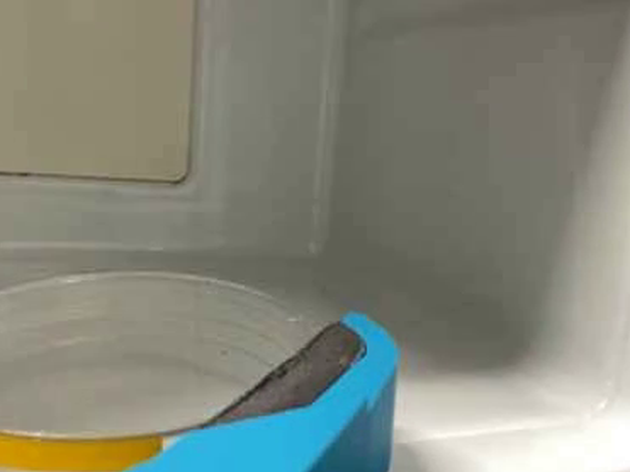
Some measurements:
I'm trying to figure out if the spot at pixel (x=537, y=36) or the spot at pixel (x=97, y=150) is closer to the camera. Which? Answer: the spot at pixel (x=537, y=36)
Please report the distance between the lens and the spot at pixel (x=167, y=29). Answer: about 42.2 cm
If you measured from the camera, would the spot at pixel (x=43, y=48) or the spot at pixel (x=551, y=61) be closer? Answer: the spot at pixel (x=551, y=61)
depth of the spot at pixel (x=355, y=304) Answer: about 36.6 cm
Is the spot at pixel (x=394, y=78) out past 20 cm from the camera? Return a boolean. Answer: true
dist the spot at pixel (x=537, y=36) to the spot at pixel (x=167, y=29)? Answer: about 21.5 cm
